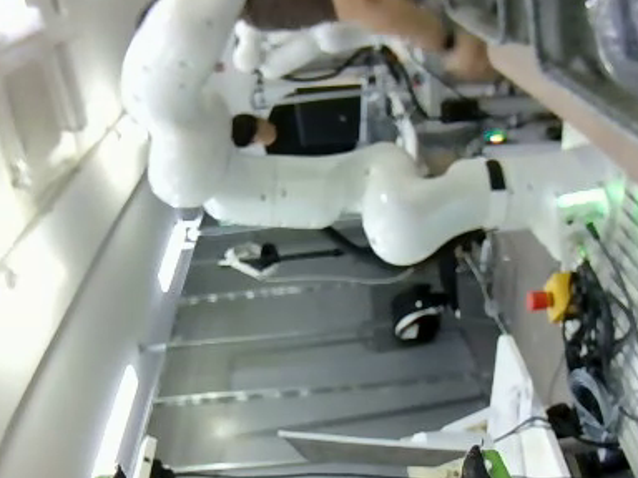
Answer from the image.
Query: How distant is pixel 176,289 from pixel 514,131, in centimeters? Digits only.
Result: 288.3
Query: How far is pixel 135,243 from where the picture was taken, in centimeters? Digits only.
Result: 405.4
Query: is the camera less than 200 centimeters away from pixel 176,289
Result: No.
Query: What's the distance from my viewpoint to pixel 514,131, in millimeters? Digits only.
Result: 2780
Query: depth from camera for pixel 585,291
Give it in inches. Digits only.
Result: 38.5
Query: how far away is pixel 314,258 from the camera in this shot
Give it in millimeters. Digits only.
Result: 4893
